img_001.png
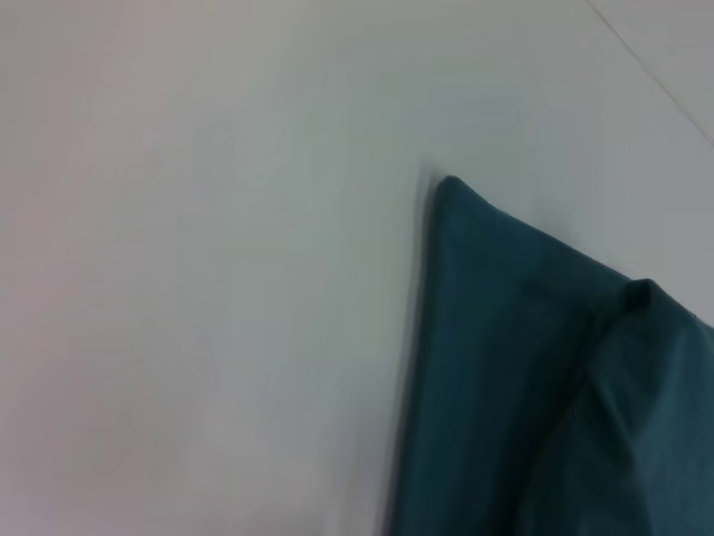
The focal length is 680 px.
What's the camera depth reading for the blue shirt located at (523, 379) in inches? Approximately 9.9 inches.
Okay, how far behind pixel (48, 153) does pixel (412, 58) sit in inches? Approximately 3.3 inches.
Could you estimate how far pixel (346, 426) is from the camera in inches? Approximately 8.0 inches.
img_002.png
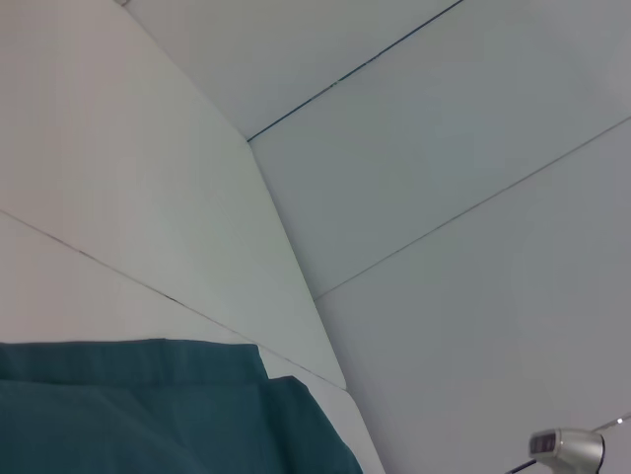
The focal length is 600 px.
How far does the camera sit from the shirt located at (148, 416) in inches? Approximately 16.5 inches.
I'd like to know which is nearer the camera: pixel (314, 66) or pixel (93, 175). Pixel (93, 175).
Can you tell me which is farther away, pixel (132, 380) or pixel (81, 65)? Pixel (81, 65).
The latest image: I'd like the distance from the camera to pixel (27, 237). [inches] Approximately 16.1 inches.
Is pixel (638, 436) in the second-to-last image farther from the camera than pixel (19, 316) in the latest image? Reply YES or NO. NO.
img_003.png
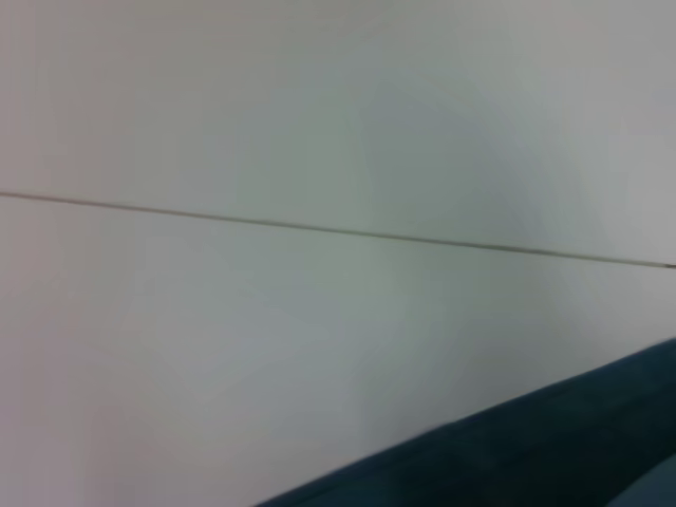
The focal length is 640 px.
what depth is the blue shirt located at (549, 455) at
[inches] Approximately 12.7 inches.
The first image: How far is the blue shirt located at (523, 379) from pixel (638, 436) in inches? Approximately 1.7 inches.
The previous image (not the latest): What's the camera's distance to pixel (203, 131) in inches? Approximately 38.1 inches.
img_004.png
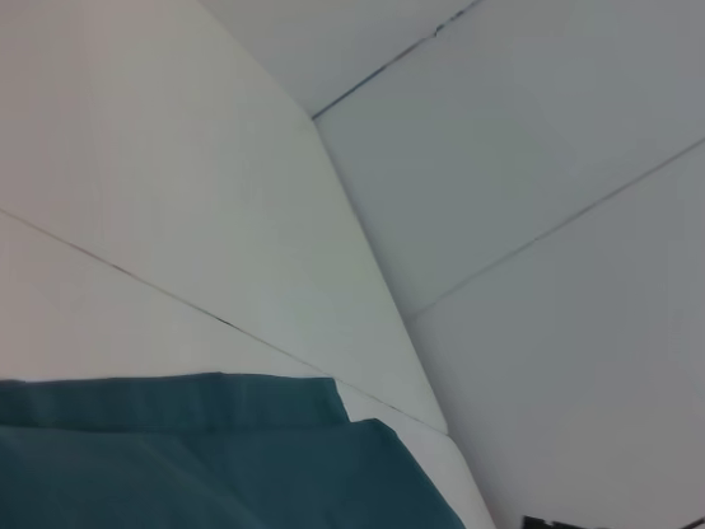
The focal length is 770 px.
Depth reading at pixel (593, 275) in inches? Approximately 37.3 inches.
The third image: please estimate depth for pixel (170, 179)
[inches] Approximately 13.3 inches.
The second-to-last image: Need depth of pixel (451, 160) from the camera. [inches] Approximately 16.5 inches.
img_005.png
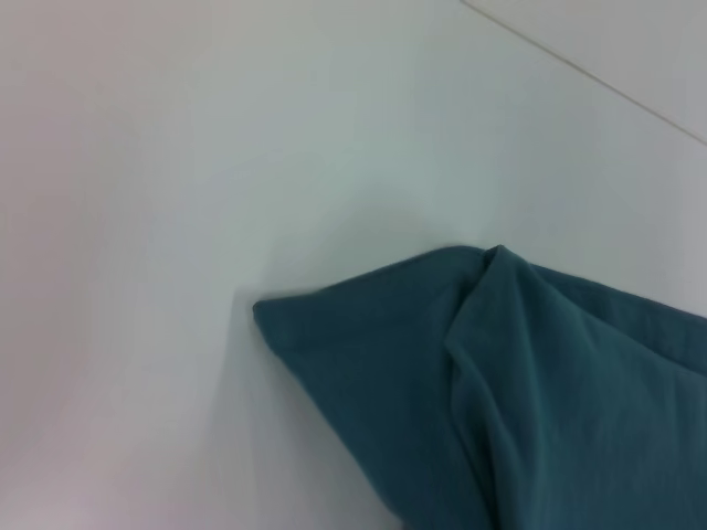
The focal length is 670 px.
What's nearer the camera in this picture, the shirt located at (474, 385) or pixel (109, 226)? Pixel (109, 226).
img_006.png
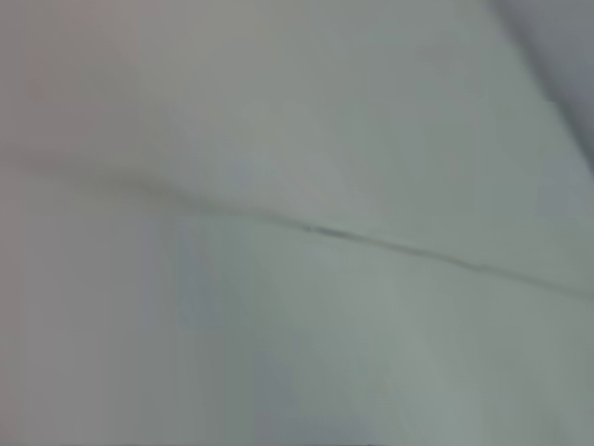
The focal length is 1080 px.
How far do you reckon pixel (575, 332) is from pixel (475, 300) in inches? Approximately 4.3 inches.
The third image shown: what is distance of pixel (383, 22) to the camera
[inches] Approximately 18.8 inches.
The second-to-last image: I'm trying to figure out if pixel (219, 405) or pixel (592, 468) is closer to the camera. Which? Pixel (219, 405).
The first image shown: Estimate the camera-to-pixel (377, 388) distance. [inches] Approximately 8.3 inches.
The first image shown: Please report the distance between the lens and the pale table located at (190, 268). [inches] Approximately 7.0 inches.
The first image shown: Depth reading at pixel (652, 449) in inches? Approximately 9.5 inches.
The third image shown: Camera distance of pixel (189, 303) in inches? Approximately 12.0 inches.
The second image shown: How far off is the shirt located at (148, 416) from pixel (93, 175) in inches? Approximately 9.2 inches.
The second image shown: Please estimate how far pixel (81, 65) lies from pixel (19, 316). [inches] Approximately 15.1 inches.
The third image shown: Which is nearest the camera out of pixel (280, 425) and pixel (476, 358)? Pixel (280, 425).
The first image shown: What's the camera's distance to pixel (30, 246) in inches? Approximately 6.1 inches.
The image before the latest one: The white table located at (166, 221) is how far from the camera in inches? Approximately 9.4 inches.
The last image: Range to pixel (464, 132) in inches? Approximately 31.0 inches.
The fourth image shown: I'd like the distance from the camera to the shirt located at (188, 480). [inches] Approximately 16.2 inches.
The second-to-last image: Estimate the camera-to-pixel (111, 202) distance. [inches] Approximately 9.1 inches.
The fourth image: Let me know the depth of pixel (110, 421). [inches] Approximately 15.2 inches.
